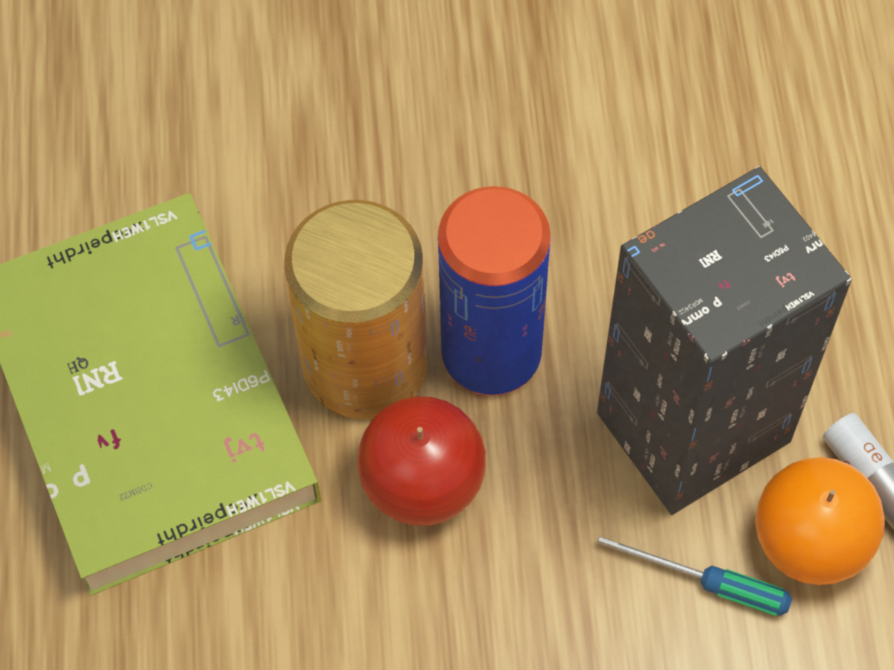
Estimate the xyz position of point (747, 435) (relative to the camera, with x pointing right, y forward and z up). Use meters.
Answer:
(0.147, 0.969, -0.049)

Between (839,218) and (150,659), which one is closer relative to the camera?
(150,659)

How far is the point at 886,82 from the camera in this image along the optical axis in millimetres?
1122

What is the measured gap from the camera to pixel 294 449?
1.00 metres

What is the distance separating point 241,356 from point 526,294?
6.58 inches

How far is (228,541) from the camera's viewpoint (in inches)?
39.64

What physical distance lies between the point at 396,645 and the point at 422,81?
1.085ft

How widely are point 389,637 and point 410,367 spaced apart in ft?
0.44

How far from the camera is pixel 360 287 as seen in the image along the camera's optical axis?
0.93m

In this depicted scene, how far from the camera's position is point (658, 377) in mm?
915

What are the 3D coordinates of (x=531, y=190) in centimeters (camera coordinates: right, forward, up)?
(4.7, 109.4, 7.9)

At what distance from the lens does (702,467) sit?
96.9 centimetres

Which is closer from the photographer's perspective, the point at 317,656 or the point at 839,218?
the point at 317,656

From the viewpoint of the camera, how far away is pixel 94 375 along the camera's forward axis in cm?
101.8

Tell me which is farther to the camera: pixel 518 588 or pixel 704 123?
pixel 704 123

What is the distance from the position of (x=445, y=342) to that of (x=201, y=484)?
14.3cm

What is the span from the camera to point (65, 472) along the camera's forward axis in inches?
39.17

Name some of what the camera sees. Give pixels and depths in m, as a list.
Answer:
- can (492,288): 0.926 m
